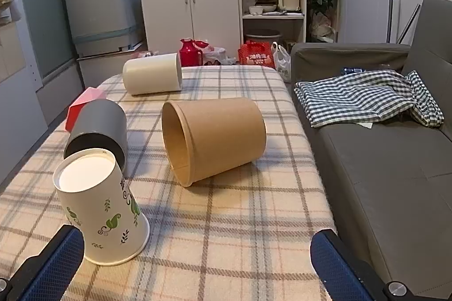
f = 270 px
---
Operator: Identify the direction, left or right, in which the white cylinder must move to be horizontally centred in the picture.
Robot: Right.
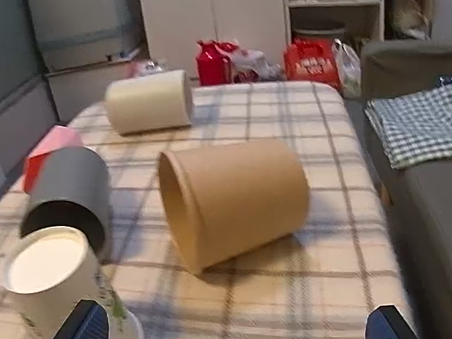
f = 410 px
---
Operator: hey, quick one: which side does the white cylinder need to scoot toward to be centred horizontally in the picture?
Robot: Right.
